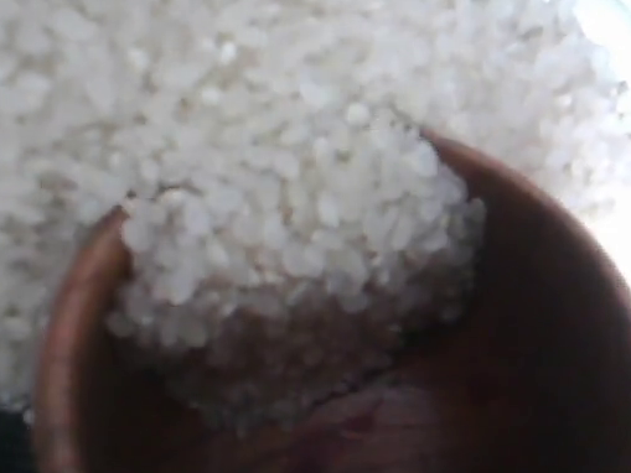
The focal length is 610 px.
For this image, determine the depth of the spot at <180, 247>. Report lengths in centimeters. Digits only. 8.6
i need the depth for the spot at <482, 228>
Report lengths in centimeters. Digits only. 9.9
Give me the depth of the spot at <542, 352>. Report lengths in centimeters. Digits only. 9.4
